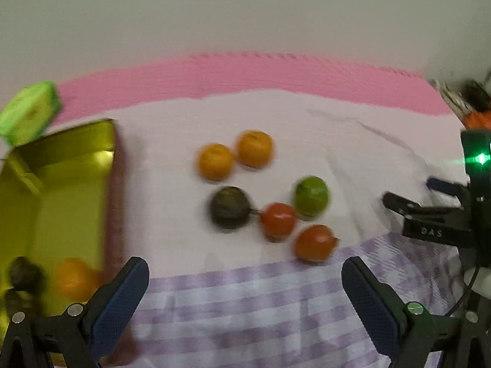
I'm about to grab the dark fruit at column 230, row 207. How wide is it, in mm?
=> around 38 mm
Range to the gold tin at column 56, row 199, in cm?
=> around 20.8 cm
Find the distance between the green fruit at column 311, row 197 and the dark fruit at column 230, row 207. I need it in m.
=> around 0.072 m
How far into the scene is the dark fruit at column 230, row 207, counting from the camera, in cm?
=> around 20.0 cm
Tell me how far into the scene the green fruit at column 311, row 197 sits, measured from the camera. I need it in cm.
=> around 20.6 cm
